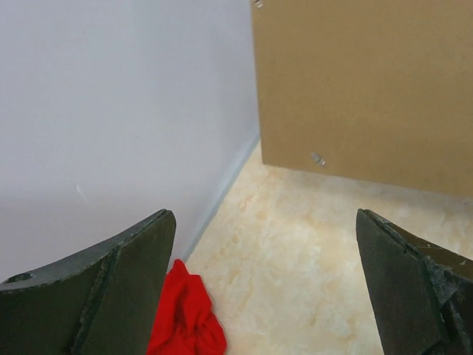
<question>Relative to the gripper, how far over to the left or right is the brown backing board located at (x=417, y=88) in meters?</question>
<answer>right: 0.135 m</answer>
<question>would 0.072 m of forward travel leave the gripper short of the brown backing board</question>
<answer>yes</answer>
